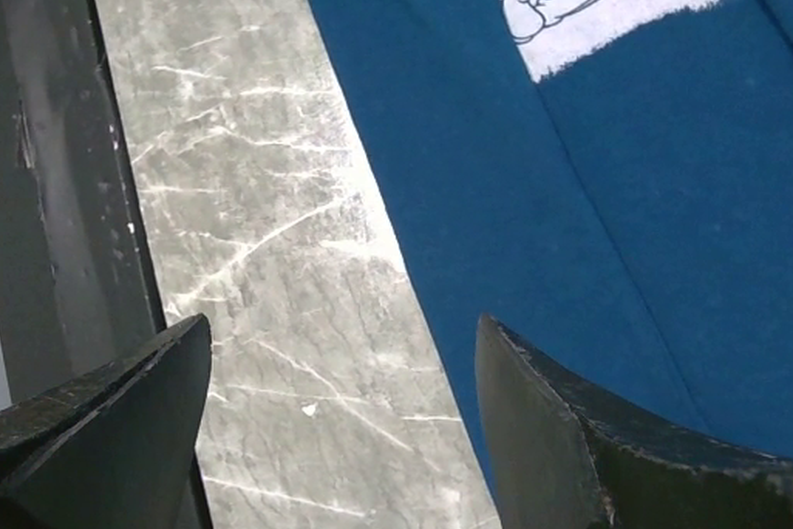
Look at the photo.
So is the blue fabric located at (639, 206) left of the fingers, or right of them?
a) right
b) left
a) right
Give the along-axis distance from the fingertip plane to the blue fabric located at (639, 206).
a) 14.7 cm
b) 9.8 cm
b) 9.8 cm
